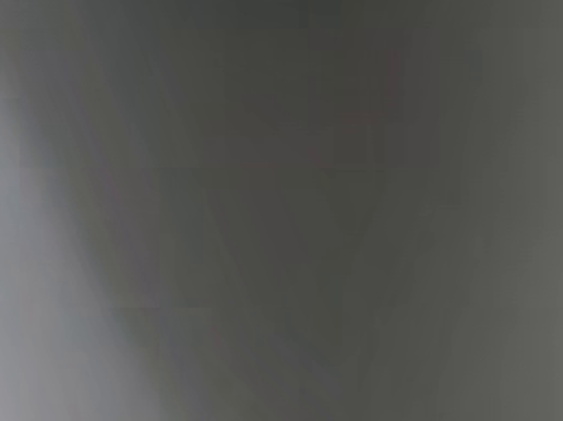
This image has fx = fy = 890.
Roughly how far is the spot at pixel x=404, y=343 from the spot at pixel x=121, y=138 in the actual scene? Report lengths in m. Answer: Just about 0.021 meters.
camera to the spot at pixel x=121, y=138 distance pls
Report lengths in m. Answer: Roughly 0.053 meters from the viewpoint.
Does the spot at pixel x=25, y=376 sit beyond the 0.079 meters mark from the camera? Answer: nope
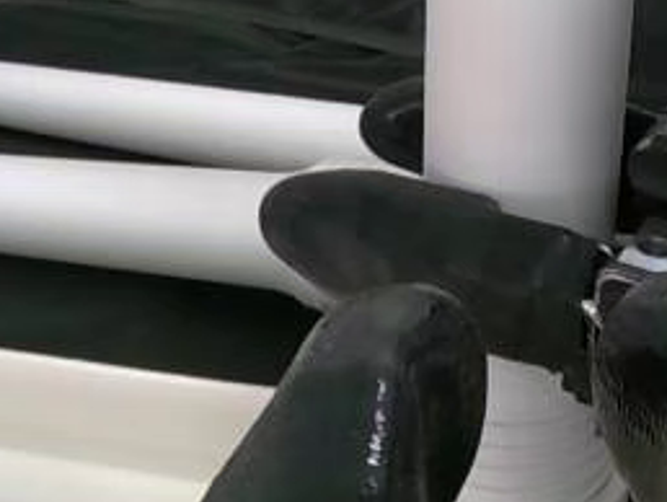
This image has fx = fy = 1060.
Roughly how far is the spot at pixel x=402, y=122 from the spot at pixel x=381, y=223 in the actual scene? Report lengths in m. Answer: Just about 0.037 meters.
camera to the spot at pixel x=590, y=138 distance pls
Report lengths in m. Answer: Roughly 0.177 meters from the viewpoint.
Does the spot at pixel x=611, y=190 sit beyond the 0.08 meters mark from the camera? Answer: yep
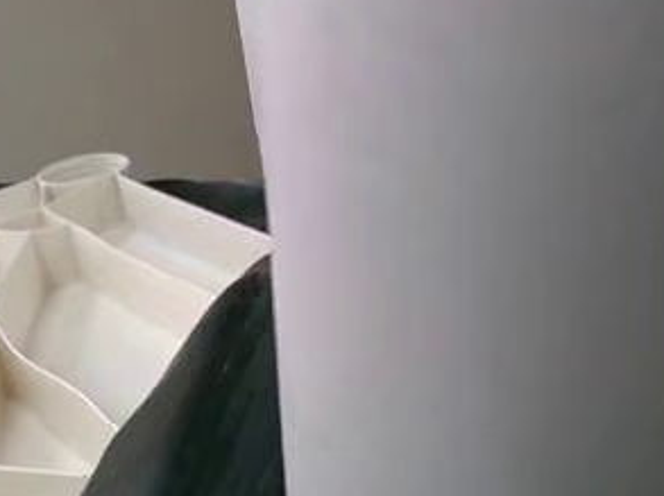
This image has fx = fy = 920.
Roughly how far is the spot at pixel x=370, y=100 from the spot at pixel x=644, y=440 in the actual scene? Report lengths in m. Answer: Just about 0.026 meters.
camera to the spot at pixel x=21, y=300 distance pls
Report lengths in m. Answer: Roughly 0.448 meters from the viewpoint.
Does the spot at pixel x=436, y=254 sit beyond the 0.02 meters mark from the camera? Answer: yep
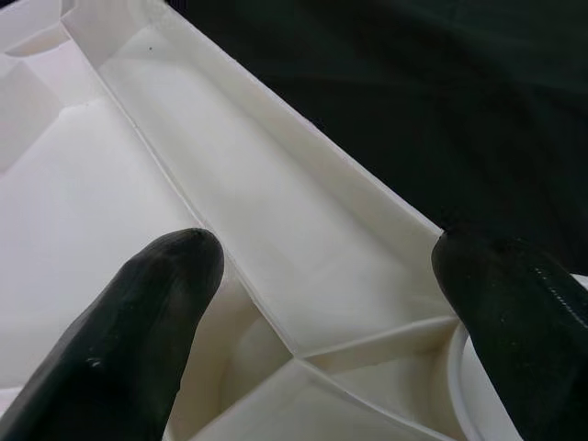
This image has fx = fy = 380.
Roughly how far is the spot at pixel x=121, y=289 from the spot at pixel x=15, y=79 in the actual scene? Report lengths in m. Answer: Just about 0.226 meters.
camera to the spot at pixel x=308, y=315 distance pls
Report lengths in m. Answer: Roughly 0.126 meters from the viewpoint.
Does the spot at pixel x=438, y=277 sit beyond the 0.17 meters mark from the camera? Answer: nope
